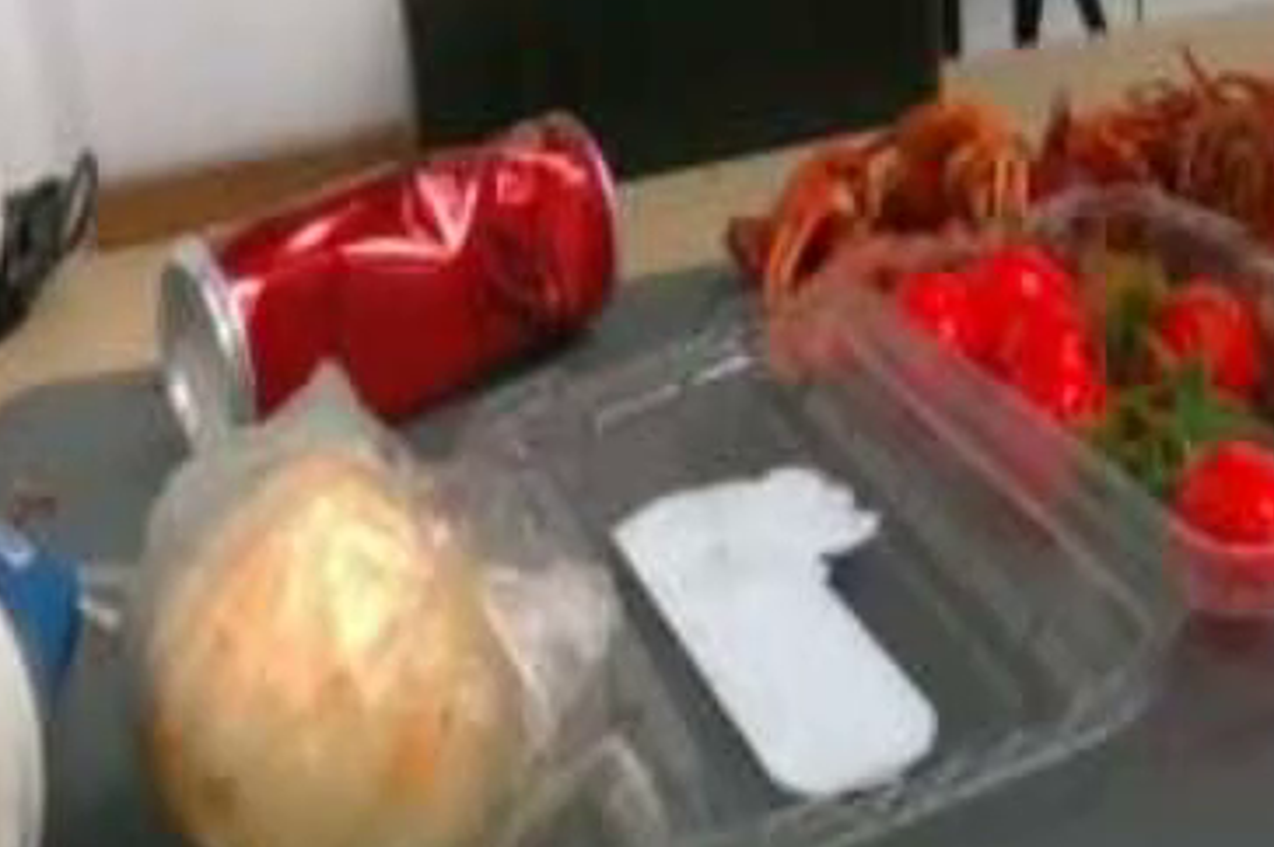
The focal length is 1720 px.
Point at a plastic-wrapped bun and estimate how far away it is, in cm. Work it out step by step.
Location: (334, 719)
Edge pixels: (143, 680), (510, 656)
Span in pixels = sqrt((510 - 143)^2 + (680 - 656)^2) = 368 px
True span ≈ 6.9 cm
Depth = focal length * true span / span in pixels = 1720 * 6.9 / 368 = 32.2 cm
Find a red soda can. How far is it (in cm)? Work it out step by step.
Location: (428, 274)
Edge pixels: (163, 369), (611, 220)
Span in pixels = sqrt((611 - 163)^2 + (369 - 220)^2) = 472 px
True span ≈ 14.7 cm
Depth = focal length * true span / span in pixels = 1720 * 14.7 / 472 = 53.6 cm
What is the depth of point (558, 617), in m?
0.323
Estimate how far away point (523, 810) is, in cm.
31.4
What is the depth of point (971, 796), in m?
0.308
